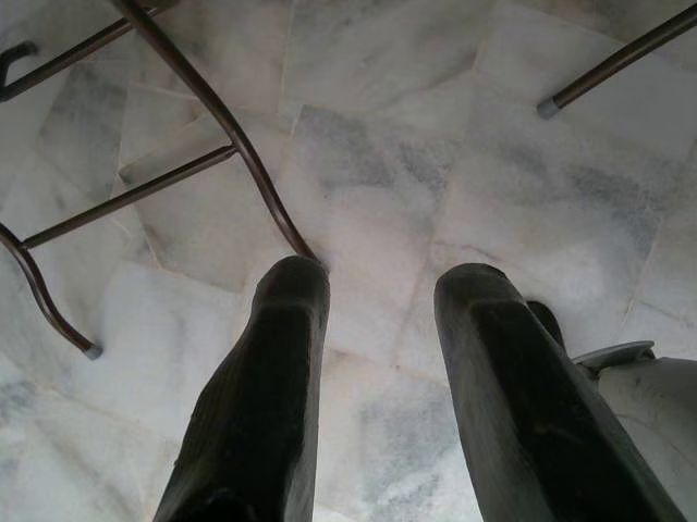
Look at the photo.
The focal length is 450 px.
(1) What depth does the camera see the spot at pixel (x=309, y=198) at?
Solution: roughly 27.6 inches
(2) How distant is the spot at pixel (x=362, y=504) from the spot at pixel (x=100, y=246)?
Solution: roughly 25.3 inches
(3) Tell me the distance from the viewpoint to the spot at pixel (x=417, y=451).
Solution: roughly 25.4 inches
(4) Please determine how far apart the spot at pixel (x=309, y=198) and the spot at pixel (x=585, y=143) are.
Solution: roughly 16.1 inches
